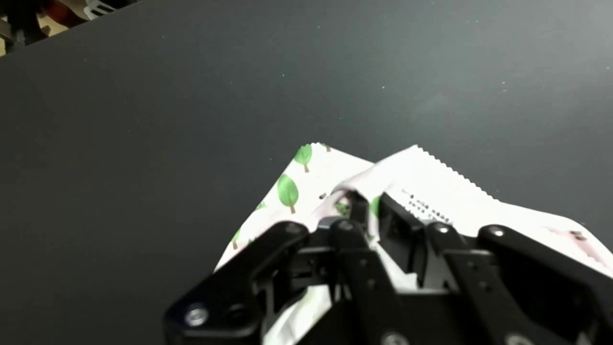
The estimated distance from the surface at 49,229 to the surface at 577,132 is 33.4 centimetres.
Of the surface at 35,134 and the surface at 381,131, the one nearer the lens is the surface at 381,131.
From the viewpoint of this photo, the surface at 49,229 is 24.0 centimetres away.
